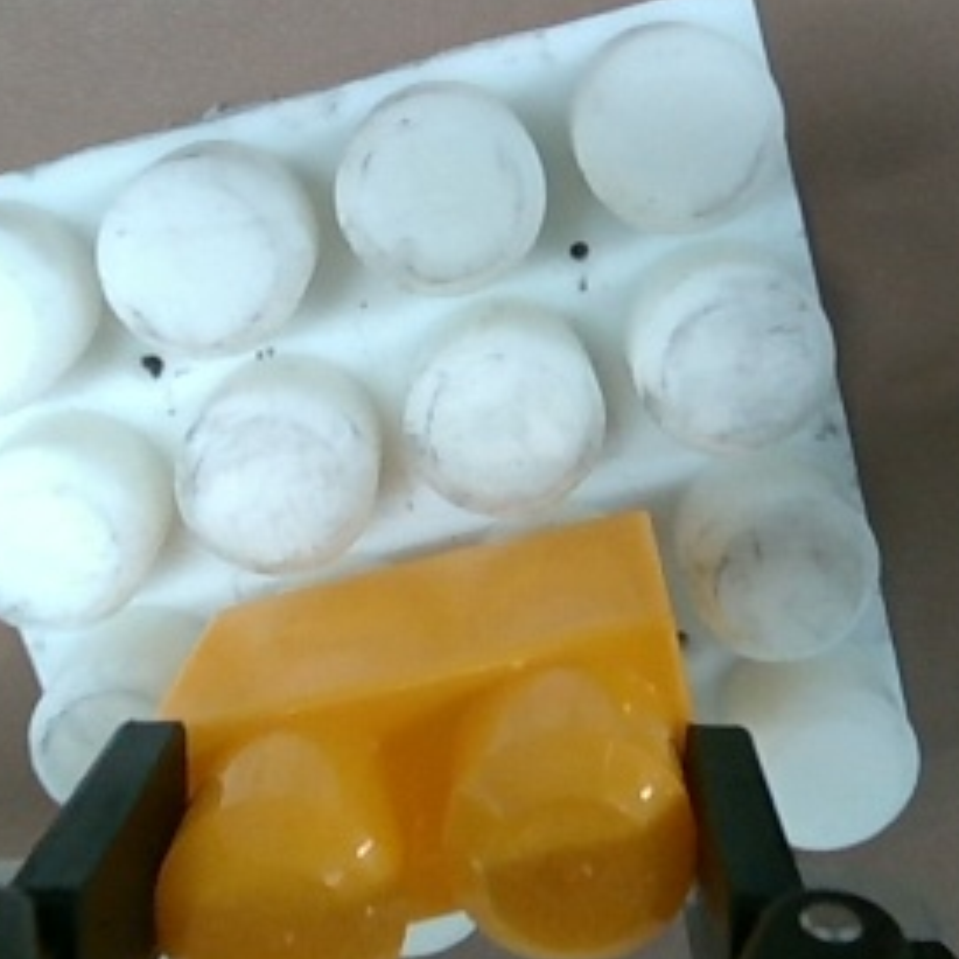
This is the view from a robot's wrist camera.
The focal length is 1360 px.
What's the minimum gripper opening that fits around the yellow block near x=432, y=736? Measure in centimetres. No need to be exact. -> That'd be about 6 centimetres.
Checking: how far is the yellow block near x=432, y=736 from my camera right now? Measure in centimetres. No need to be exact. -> Roughly 16 centimetres from the viewpoint.
